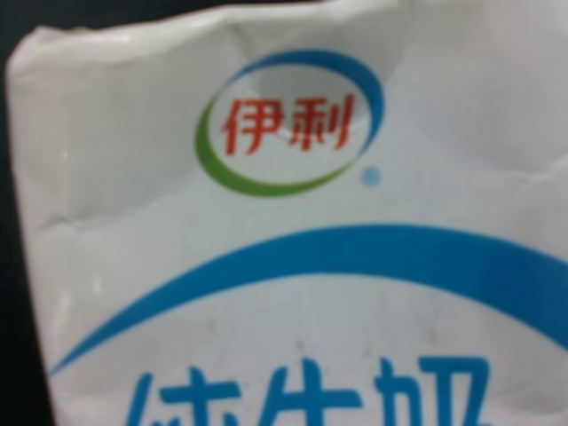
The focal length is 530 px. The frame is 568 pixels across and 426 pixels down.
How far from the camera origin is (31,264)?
35.2 cm

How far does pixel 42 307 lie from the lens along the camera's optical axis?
34.3 cm

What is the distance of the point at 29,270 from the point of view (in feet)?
1.152

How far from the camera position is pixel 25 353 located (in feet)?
1.094

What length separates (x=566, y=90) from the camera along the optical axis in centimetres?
40.8

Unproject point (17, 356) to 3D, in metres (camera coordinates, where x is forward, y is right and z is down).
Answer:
(0.332, -0.162, 0.086)

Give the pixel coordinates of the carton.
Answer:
(284, 222)

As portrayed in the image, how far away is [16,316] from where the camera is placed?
0.340 m

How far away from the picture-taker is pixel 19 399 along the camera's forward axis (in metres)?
0.323

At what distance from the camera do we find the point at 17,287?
34.7 cm
